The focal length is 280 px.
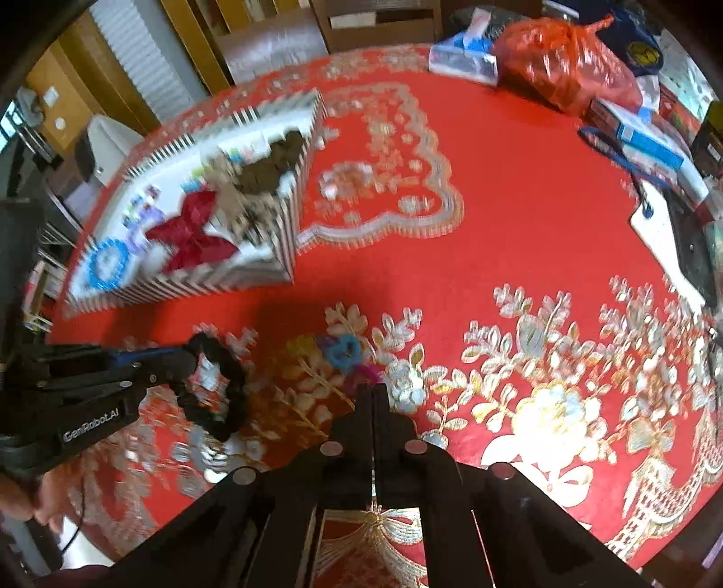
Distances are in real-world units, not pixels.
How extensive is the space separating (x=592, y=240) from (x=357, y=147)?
8.59 inches

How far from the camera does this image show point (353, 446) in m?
0.08

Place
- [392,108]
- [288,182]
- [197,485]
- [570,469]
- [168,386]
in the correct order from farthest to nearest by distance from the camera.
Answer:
1. [392,108]
2. [288,182]
3. [168,386]
4. [197,485]
5. [570,469]

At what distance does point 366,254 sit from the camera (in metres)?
0.18

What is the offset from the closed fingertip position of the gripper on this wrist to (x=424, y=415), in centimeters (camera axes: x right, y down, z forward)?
(3.1, 1.4, 1.0)

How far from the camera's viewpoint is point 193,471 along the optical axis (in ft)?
0.47

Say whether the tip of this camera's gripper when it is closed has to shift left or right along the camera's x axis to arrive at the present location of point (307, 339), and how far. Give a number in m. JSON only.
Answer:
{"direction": "left", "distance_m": 0.035}

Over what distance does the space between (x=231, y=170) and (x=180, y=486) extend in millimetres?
258

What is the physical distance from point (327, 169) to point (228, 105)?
1.135ft

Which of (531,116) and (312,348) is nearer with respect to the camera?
(312,348)

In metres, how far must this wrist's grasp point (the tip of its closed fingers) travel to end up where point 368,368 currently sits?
0.03

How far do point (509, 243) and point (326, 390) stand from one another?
0.495 feet

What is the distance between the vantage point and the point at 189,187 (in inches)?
9.63

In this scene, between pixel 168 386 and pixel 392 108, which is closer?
pixel 168 386

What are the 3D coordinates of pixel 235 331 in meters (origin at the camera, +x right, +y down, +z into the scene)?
(-0.087, 0.008, 0.173)

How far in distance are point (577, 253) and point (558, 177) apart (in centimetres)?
8.6

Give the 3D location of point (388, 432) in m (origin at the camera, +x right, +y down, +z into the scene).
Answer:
(0.008, 0.038, 0.088)

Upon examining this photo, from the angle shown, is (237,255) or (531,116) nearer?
(237,255)

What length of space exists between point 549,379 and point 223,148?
390mm

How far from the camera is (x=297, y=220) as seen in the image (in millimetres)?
181

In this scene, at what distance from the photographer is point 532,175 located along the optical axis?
0.18 m

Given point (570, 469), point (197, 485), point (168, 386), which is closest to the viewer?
point (570, 469)

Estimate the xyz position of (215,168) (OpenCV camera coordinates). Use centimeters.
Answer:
(-13.5, -13.6, 19.9)

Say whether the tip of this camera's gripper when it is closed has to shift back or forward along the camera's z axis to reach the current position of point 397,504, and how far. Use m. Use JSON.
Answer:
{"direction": "back", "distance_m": 0.063}

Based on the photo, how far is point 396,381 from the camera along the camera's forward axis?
5.82 inches

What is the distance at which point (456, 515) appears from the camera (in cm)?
4.9

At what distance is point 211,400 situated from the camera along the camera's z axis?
6.22 inches
